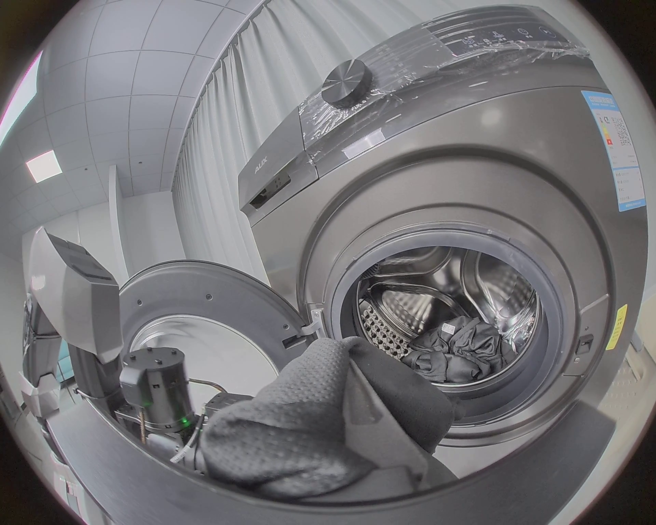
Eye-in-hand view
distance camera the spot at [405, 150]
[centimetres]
Roughly 14.1 centimetres.
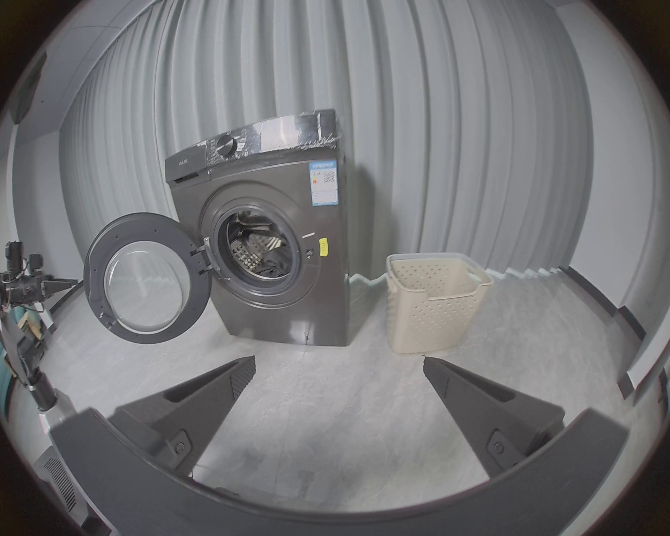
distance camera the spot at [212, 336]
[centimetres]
Roughly 82.8 centimetres.
